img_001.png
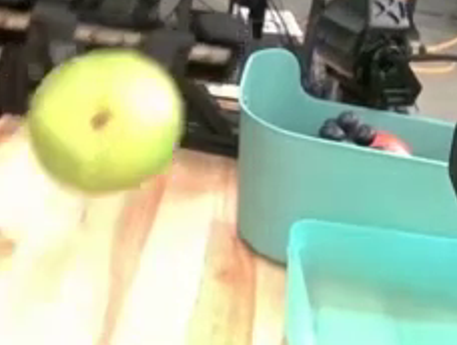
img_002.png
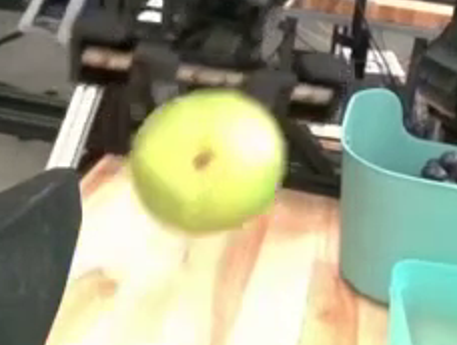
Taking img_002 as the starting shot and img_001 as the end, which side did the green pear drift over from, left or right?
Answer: right
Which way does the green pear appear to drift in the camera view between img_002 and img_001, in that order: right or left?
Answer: left
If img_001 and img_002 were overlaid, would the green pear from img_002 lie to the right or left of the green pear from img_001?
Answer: right
